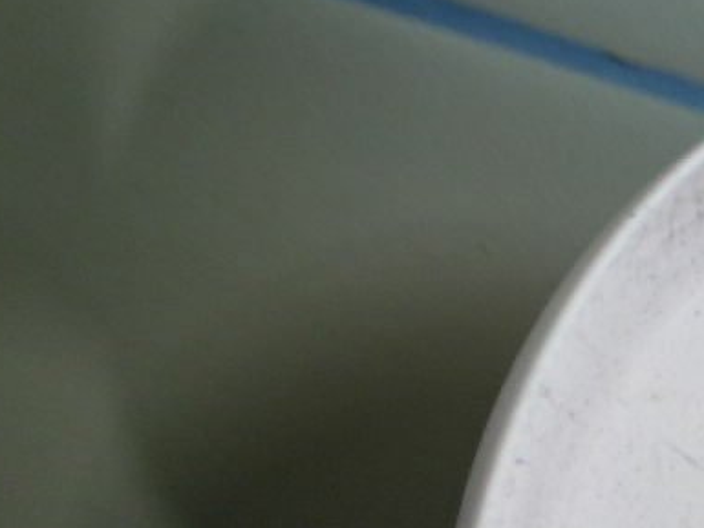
Distance of the surface at 55,236 from camera < 9 centimeters? Yes or no?
no
How far does the camera sit from the surface at 348,393?
~24.4 centimeters
How far apart are the surface at 33,496 and the surface at 70,450 in real space, point to point?
~1.4 centimeters
What's the distance to the surface at 33,496 from the camera position?
~21.7 centimeters
Tell me which of the surface at 134,77 and the surface at 558,214 sits nearer to the lens.
the surface at 134,77
